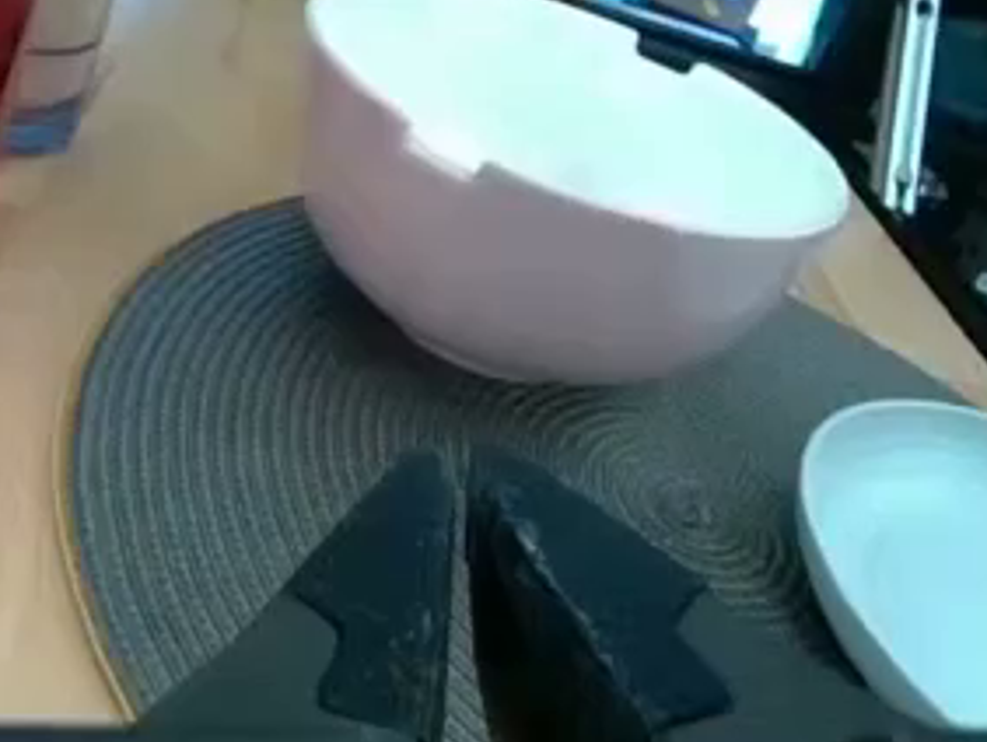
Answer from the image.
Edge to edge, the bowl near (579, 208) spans 15 cm.
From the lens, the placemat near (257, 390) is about 35 cm away.
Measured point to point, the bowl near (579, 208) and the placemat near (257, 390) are 11 cm apart.
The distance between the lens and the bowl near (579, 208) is 30 cm.
